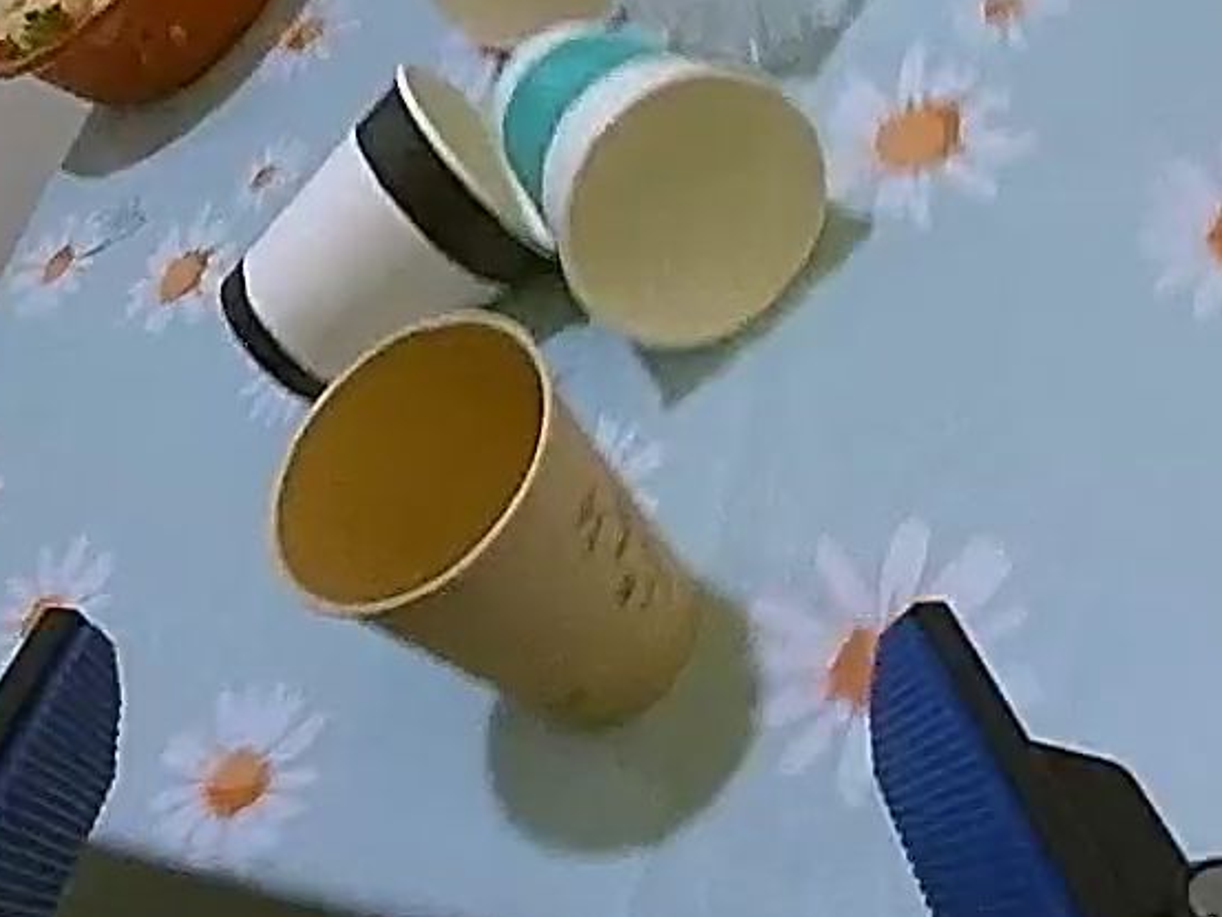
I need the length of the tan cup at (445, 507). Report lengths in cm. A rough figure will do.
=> I'd guess 10 cm.
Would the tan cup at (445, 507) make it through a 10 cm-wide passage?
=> yes
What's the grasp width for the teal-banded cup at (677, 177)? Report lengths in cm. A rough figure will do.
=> About 9 cm.
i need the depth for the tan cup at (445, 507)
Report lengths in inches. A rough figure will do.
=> Maybe 12 in.
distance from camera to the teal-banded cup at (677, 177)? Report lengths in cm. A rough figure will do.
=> It's roughly 34 cm from the lens.
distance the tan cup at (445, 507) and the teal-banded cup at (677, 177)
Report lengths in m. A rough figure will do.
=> It's about 0.10 m.
